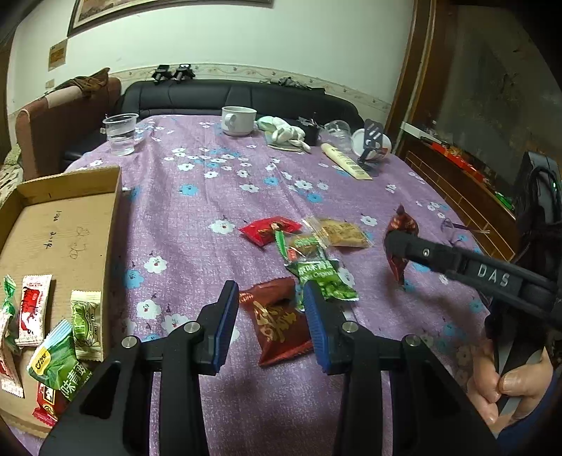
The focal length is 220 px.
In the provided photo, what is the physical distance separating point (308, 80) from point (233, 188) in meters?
1.61

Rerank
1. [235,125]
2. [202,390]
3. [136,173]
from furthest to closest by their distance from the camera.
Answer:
[235,125], [136,173], [202,390]

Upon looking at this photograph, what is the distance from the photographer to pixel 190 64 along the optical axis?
3.973 ft

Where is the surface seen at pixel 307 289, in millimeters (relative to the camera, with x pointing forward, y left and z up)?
(110, -19, -31)

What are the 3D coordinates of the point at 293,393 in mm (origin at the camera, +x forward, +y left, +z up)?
(118, -16, -112)

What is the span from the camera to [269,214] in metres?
0.27

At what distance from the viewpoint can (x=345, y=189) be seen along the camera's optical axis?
36.3 centimetres

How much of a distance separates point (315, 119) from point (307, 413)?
1.62 metres

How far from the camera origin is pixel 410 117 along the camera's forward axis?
1.13 meters

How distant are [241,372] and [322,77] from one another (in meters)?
1.87

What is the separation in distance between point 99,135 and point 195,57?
0.90 metres

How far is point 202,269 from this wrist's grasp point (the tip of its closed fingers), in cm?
8.3

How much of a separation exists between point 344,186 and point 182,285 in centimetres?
31.7

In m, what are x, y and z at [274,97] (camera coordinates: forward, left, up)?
(1.297, -0.030, 0.918)

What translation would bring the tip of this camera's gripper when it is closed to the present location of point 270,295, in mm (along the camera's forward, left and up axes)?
(17, 0, -12)

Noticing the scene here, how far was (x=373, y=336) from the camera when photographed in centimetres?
6.8

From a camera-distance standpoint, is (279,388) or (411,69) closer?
(279,388)

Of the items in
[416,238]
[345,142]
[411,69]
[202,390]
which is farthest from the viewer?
[411,69]

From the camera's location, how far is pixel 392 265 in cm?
15.7

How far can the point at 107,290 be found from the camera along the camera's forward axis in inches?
4.72

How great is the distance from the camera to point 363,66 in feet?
4.28

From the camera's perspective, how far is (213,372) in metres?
0.07

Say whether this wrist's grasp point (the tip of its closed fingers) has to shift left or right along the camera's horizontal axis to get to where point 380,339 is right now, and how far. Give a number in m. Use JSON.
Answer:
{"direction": "right", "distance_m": 0.042}

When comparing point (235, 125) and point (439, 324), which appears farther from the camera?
point (235, 125)

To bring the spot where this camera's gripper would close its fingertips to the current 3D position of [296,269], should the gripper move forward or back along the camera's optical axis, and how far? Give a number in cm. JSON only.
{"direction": "forward", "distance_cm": 6.4}

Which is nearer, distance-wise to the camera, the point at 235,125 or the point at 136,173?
the point at 136,173

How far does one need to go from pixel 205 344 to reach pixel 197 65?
182.0 cm
